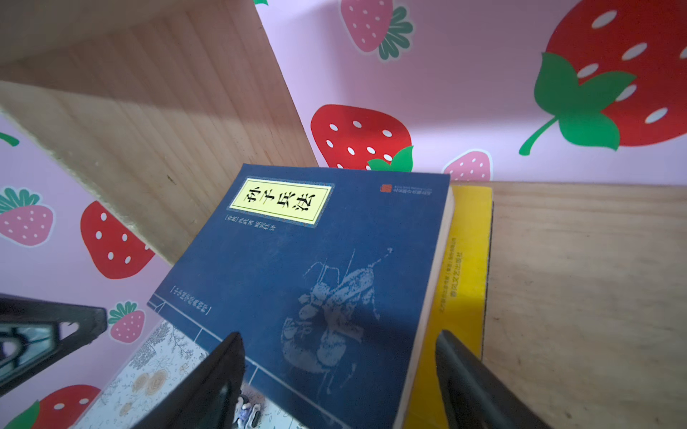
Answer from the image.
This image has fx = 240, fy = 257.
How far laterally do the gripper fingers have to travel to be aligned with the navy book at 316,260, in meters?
0.012 m to the left.
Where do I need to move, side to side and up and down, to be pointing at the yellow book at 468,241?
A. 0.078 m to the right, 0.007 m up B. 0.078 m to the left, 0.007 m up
A
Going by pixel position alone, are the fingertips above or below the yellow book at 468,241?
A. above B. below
B
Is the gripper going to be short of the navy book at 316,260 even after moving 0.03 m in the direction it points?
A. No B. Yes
B
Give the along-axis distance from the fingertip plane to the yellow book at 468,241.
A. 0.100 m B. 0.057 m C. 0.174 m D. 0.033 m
B
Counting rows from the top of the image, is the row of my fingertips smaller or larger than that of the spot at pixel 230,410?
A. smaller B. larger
A
